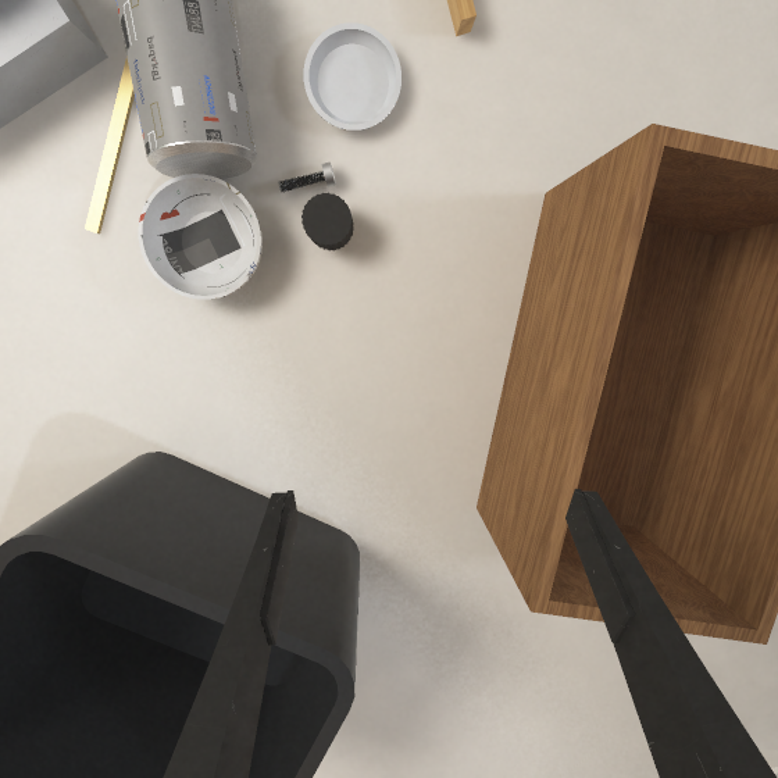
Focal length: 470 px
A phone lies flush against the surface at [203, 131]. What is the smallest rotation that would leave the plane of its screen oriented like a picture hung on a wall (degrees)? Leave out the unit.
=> 70
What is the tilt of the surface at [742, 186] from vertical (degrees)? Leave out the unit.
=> 0
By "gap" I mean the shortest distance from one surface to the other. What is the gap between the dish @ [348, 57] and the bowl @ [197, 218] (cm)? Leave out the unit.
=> 8
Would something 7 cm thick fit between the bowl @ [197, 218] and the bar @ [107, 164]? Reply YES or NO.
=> NO.
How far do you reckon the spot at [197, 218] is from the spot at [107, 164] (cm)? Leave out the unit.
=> 7
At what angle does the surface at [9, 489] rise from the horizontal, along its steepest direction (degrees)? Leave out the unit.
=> 0
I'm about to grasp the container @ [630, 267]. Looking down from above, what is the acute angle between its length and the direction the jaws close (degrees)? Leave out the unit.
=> 80
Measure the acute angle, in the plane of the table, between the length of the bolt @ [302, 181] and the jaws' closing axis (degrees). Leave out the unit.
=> 14
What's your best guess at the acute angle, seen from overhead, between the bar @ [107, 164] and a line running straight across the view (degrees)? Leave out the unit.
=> 70
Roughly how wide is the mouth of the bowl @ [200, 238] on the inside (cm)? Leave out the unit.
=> 8
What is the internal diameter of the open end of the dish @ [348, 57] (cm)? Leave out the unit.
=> 6
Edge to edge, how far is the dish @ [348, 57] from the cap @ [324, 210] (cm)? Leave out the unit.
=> 5
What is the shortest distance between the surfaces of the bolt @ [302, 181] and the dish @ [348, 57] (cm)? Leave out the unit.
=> 2
